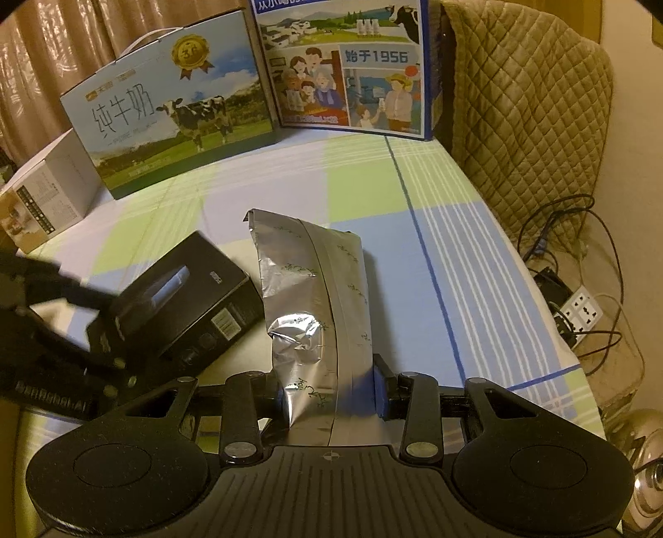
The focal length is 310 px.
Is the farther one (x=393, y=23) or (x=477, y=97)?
(x=477, y=97)

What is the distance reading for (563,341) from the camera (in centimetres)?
17.5

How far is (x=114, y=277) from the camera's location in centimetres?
28.4

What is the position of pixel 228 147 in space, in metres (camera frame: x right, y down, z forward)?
(-0.140, -0.193, 0.380)

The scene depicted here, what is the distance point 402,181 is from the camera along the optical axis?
30.1 centimetres

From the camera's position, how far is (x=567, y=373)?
0.523 ft

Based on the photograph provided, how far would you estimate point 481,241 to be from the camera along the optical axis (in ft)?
0.784

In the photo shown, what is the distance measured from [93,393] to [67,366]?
0.060 feet

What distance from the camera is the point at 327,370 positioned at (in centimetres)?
10.7

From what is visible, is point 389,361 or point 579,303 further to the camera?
point 579,303

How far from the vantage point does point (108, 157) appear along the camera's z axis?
33.4 centimetres

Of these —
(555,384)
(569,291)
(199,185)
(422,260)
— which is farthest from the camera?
(569,291)

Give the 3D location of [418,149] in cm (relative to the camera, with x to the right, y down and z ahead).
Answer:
(10.7, -16.6, 33.7)

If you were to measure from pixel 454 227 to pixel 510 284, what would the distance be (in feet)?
0.238

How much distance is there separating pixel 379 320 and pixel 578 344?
0.507 m

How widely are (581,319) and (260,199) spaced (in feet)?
1.840

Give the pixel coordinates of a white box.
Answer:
[45,194]

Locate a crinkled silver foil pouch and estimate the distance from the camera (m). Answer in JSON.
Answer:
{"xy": [319, 314], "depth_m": 0.118}

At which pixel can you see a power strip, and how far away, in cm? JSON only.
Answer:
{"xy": [580, 314], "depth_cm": 42.5}

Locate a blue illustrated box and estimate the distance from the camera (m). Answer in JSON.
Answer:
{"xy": [344, 70], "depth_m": 0.313}

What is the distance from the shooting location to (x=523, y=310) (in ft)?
0.641
